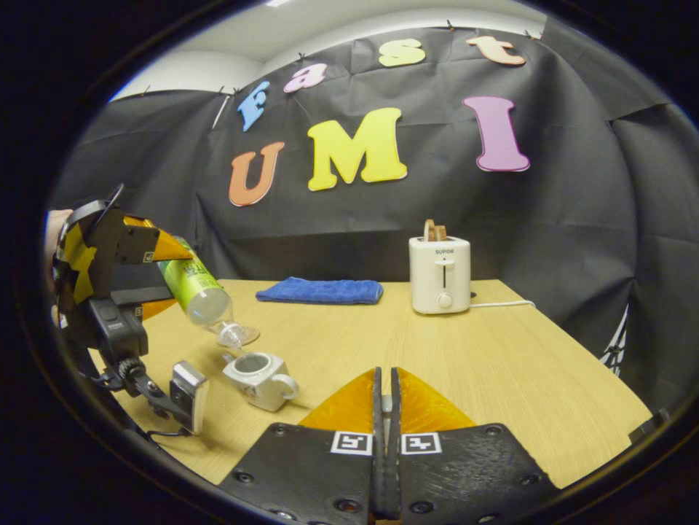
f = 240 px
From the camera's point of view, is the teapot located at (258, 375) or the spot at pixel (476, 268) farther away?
spot at pixel (476, 268)
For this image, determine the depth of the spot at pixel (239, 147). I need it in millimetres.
928
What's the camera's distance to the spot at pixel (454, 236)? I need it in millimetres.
617
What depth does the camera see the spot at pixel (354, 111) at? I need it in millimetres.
673
